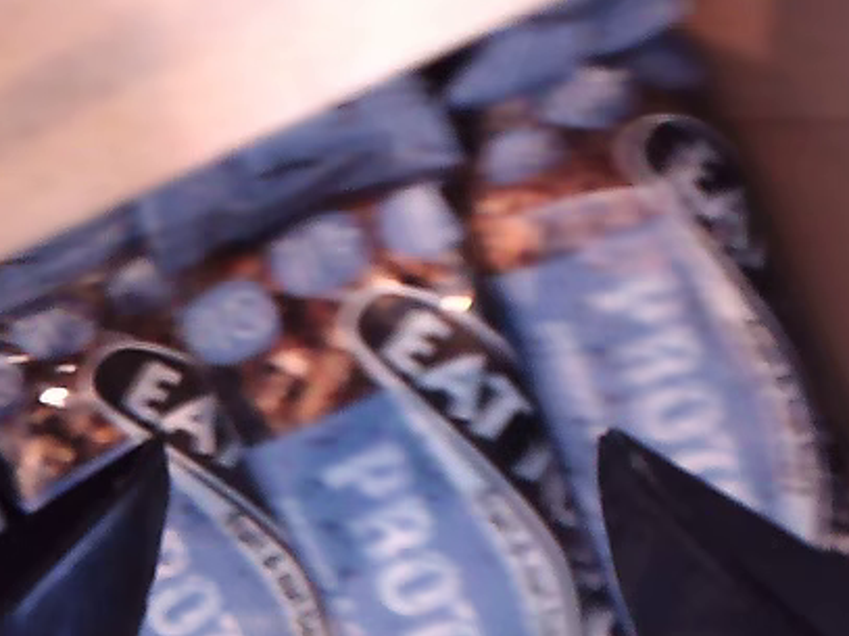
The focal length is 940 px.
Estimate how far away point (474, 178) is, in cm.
13.1
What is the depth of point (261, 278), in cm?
12.8
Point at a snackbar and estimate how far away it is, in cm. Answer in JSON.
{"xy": [422, 564], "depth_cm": 13.4}
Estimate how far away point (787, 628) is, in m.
0.08
